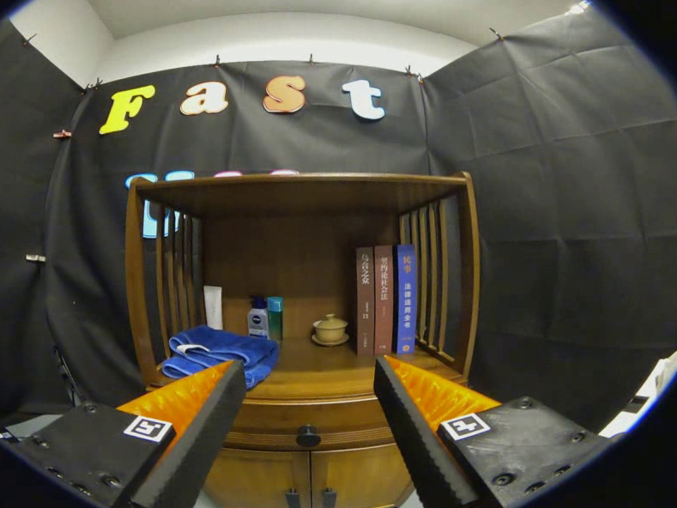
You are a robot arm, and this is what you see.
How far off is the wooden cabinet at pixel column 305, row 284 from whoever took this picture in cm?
Looks like 72.9 cm.

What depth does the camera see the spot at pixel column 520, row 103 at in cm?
Around 80.0 cm.

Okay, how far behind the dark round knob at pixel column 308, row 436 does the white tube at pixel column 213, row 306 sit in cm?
Depth difference is 27.2 cm.

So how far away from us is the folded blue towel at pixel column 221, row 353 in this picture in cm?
About 43.7 cm from the camera.

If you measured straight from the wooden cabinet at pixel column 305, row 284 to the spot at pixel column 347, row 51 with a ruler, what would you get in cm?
roughly 163.2 cm

